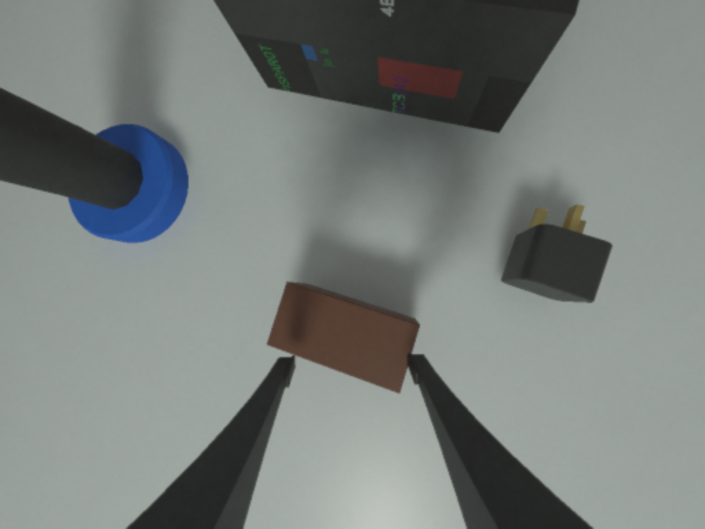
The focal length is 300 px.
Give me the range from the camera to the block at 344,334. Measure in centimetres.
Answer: 16.4 cm
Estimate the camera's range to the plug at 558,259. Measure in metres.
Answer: 0.155 m
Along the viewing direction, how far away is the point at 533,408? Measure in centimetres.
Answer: 18.7 cm
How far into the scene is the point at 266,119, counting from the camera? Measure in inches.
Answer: 9.1 in
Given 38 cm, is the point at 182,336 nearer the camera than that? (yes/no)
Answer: yes
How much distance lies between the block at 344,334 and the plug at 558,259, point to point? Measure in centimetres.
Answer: 11.8 cm
